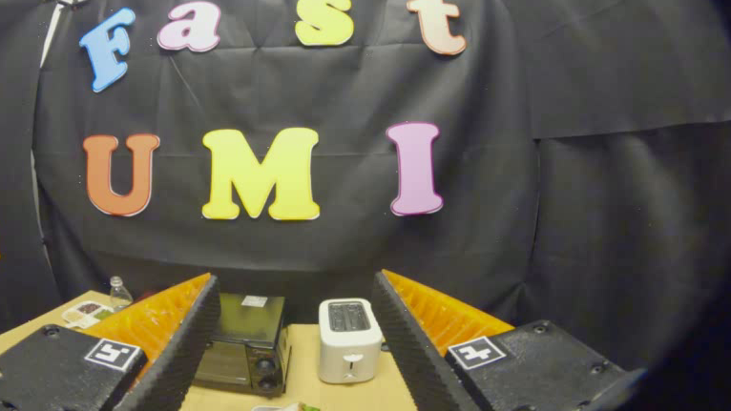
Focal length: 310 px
What distance separates pixel [394, 153] from the camera? No need to be exact. Tell me briefly.

Depth: 888 millimeters.

Find the depth of pixel [344, 200]. No need to be exact. Tell me briefly.

887 millimeters, roughly.

Need the farther of pixel [389, 364] and pixel [261, 59] from the camera. Answer in a sentence.

Pixel [261, 59] is deeper.

What's the camera's distance to pixel [217, 96]? No need to be exact. Tell me briefly.

About 794 millimeters.

